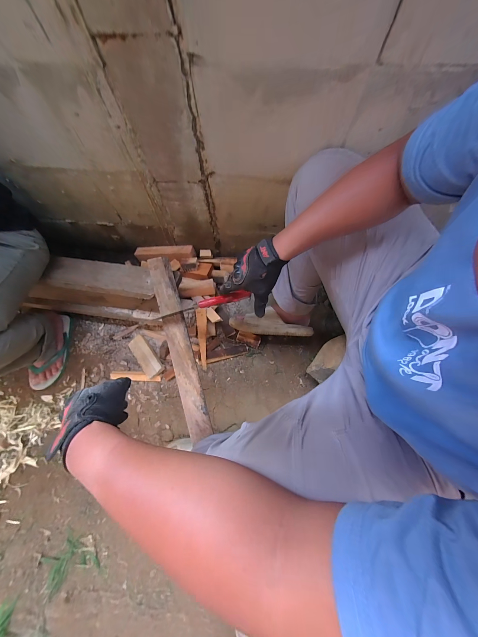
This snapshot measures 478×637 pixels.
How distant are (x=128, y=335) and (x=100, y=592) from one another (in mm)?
751

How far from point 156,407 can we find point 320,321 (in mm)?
677

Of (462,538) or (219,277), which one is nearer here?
(462,538)

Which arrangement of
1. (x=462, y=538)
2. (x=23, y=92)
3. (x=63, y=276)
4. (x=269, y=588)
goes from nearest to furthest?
(x=462, y=538), (x=269, y=588), (x=23, y=92), (x=63, y=276)

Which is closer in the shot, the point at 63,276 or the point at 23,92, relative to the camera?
the point at 23,92

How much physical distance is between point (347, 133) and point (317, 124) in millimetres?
67

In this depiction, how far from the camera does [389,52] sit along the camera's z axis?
34.1 centimetres

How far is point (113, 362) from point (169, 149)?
2.291 ft

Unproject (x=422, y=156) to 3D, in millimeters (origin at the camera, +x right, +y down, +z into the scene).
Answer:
(240, -212, 299)

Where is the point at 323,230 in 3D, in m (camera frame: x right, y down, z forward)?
(0.149, -0.155, 0.405)

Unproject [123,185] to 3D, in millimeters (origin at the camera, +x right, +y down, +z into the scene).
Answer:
(-319, -368, 633)

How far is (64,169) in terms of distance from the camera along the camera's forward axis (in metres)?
0.610

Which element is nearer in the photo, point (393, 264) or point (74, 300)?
point (393, 264)

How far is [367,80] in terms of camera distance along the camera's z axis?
374 mm

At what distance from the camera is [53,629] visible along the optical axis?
62.3 centimetres

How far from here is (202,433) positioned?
0.609 m

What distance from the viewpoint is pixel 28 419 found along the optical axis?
2.517ft

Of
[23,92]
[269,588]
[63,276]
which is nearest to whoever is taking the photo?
[269,588]

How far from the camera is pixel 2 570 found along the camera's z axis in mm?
662

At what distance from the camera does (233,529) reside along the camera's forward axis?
7.59 inches

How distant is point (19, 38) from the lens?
37.5 cm

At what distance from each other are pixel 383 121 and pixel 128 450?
66.3 centimetres

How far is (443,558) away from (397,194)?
438 mm
